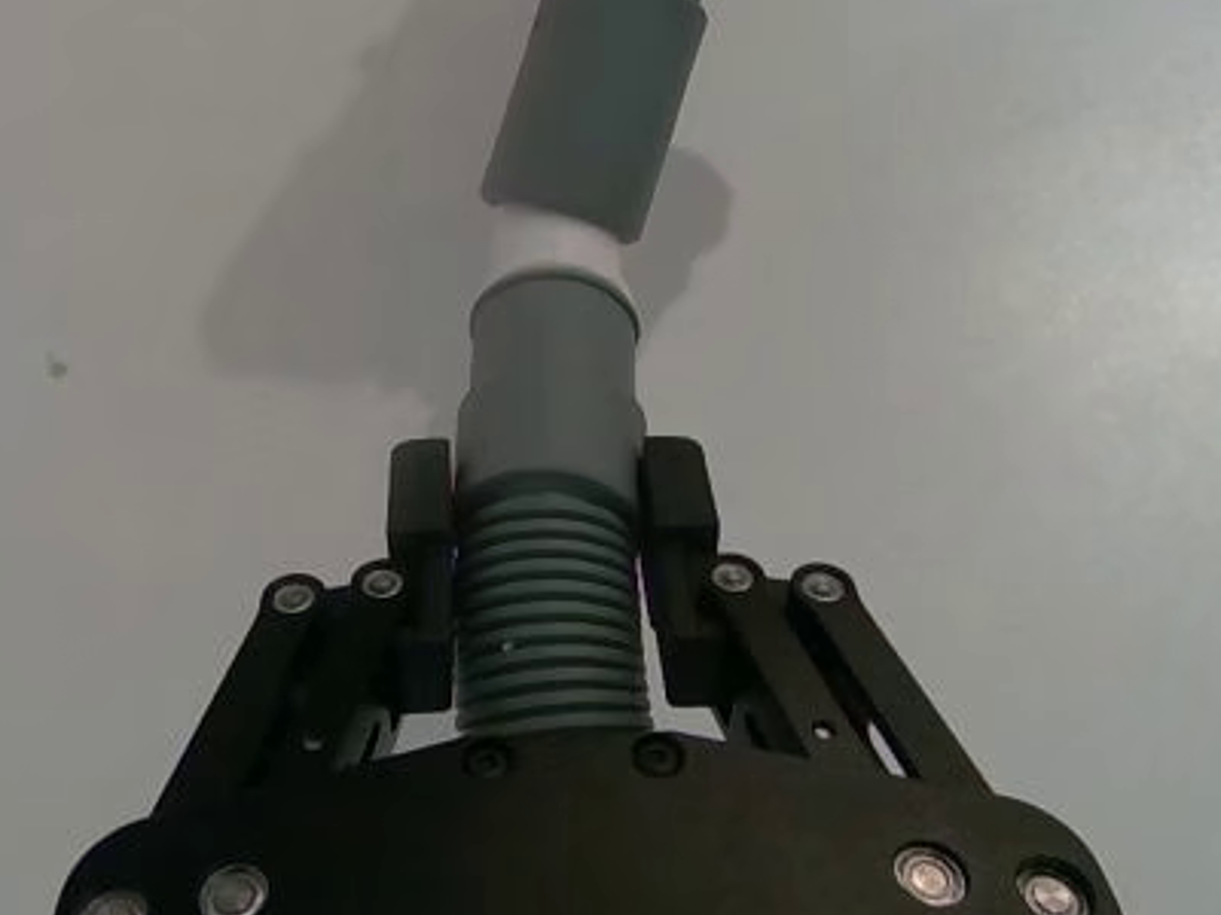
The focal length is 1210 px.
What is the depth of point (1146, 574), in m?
0.255
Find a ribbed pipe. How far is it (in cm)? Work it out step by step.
Pixel: (550, 620)
Opposite edges: (460, 614), (637, 606)
Span in the image = sqrt((637 - 460)^2 + (614 - 606)^2) = 177 px
Physical span: about 2.3 cm
Distance from the camera = focal length * physical span / span in the image = 1210 * 2.3 / 177 = 15.7 cm
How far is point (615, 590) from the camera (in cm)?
15.6
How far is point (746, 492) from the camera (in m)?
0.281
